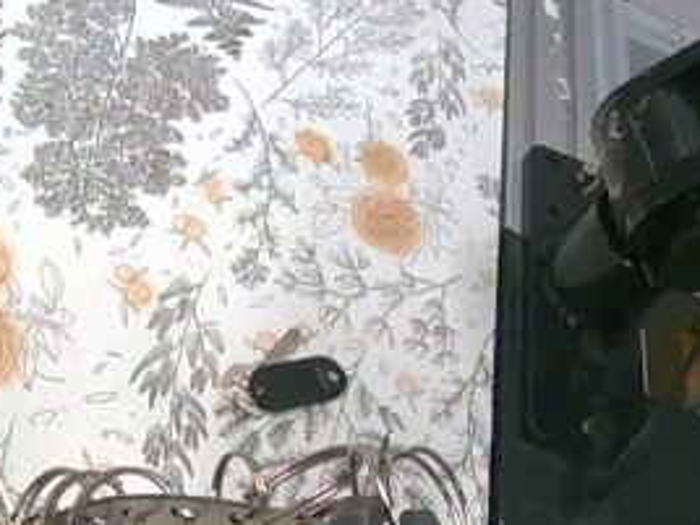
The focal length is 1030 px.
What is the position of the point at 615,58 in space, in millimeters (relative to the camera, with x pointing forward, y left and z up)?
(704, -179, 135)

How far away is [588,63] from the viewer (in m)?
0.691

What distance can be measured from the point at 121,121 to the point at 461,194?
18.3 cm

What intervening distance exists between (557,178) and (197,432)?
27.9 cm

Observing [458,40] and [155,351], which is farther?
[458,40]

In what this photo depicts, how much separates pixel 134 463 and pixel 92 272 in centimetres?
9.1

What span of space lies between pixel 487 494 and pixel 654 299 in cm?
14.0

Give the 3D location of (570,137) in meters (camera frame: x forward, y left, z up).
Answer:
(0.638, -0.136, 0.076)

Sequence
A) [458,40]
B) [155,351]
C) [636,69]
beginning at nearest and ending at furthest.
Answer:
[155,351]
[458,40]
[636,69]

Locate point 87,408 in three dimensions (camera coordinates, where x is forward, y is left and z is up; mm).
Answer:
(414, 105, -59)

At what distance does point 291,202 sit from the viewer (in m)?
0.521

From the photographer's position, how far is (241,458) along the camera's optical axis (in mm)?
426

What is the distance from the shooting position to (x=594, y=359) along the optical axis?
1.729 ft

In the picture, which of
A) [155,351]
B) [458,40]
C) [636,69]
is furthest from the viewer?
[636,69]

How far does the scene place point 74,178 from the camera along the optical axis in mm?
481

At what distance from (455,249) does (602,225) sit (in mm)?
81

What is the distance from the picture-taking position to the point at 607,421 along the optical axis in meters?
0.506

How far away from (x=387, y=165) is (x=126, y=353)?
193mm

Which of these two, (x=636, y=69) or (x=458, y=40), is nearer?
(x=458, y=40)

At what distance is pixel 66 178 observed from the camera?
479mm

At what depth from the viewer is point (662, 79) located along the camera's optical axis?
0.456 metres

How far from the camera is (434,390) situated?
0.485 m
